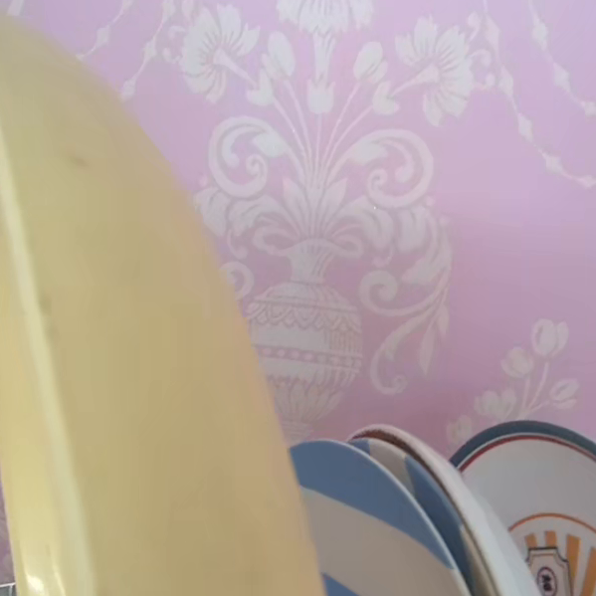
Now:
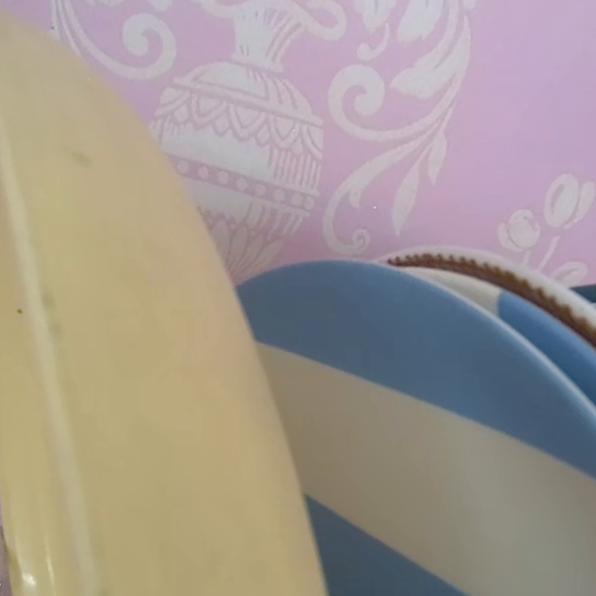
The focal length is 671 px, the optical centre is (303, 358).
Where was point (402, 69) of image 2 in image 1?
[406, 269]
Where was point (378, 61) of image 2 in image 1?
[389, 266]
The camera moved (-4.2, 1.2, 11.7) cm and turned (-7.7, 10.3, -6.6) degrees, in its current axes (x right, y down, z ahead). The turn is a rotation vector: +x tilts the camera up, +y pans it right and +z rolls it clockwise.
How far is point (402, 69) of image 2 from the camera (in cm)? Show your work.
Same point in image 1: (406, 269)
Lens distortion: small, but non-square pixels can throw off triangulation
Depth by eye: about 27.8 cm
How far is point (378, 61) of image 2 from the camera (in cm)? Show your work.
Same point in image 1: (389, 266)
Lens distortion: small, but non-square pixels can throw off triangulation
Depth by eye: about 27.7 cm
